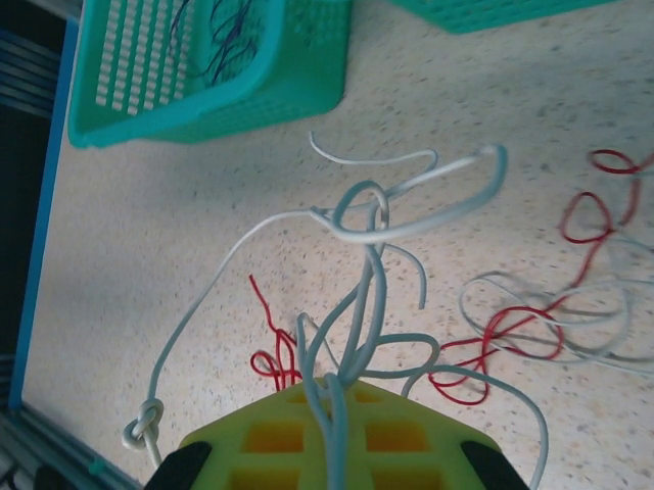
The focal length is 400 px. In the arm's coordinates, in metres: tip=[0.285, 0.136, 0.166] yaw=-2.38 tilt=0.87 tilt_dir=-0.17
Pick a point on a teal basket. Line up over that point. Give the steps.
Teal basket: pixel (153, 81)
Going straight down, the gripper lands at: (500, 357)
Error right in the picture ≈ -0.288 m
Error up in the picture ≈ 0.261 m
Picture right, in the arm's axes = (cos(yaw), sin(yaw)) = (cos(-2.38), sin(-2.38)) = (-0.724, -0.690)
Picture up, in the arm's axes = (-sin(yaw), cos(yaw)) = (0.690, -0.724)
Move = error right · picture right + error up · picture up = -0.288 · (-0.724, -0.690) + 0.261 · (0.690, -0.724) = (0.389, 0.010) m
Target = tip + move = (0.285, 0.136) + (0.389, 0.010) = (0.674, 0.146) m
Distance to move = √(0.389² + 0.010²) = 0.389 m
Already lined up (within 0.02 m)? 0.389 ≥ 0.02, so no
